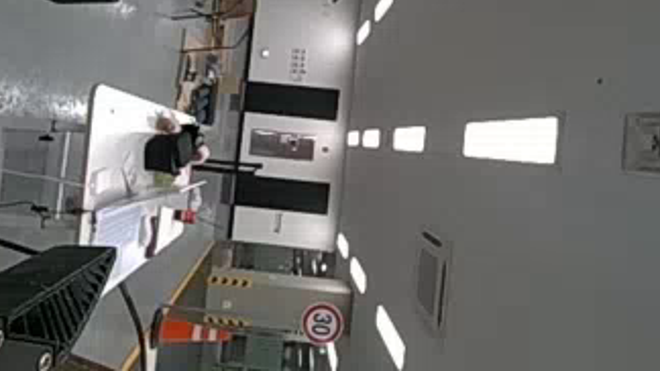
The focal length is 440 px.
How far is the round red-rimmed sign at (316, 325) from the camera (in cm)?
488.3
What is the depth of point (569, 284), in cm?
225.1
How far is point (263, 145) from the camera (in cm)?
904.3
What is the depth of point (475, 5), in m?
3.755
